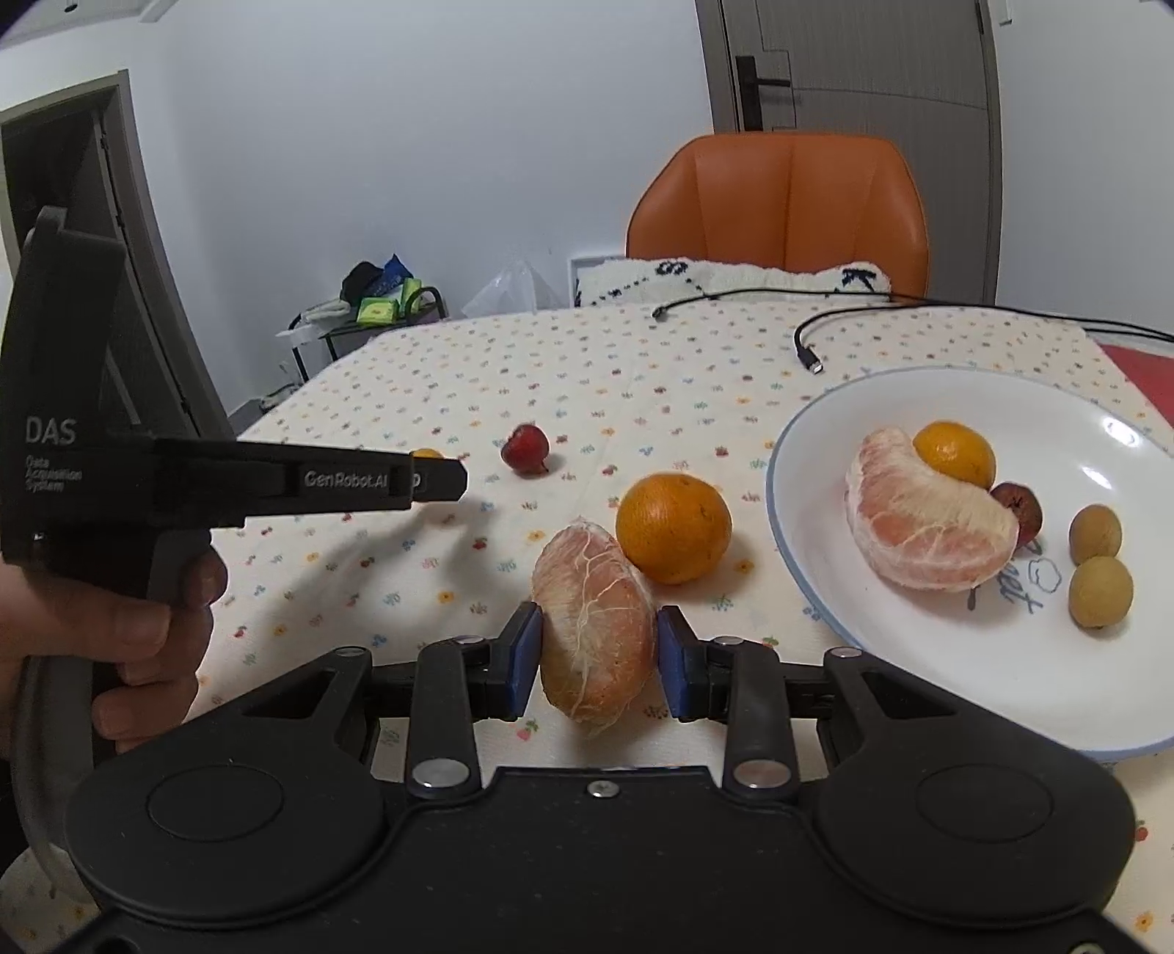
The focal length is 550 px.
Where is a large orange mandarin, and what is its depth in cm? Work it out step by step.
Position in the image: (674, 525)
Edge pixels: (616, 528), (731, 528)
Size in pixels = 731 - 616 = 115 px
Real size ≈ 4.0 cm
Distance from the camera = focal length × real size / size in pixels = 550 × 4.0 / 115 = 19.1 cm
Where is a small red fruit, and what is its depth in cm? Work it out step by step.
Position in the image: (527, 448)
Edge pixels: (525, 423), (525, 474)
Size in pixels = 474 - 423 = 51 px
Real size ≈ 2.5 cm
Distance from the camera = focal length × real size / size in pixels = 550 × 2.5 / 51 = 27.0 cm
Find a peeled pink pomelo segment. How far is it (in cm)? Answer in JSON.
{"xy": [923, 528], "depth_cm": 15.4}
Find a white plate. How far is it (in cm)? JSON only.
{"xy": [1012, 654], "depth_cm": 13.8}
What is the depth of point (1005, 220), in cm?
115.2
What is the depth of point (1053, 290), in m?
0.96
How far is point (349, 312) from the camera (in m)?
1.78
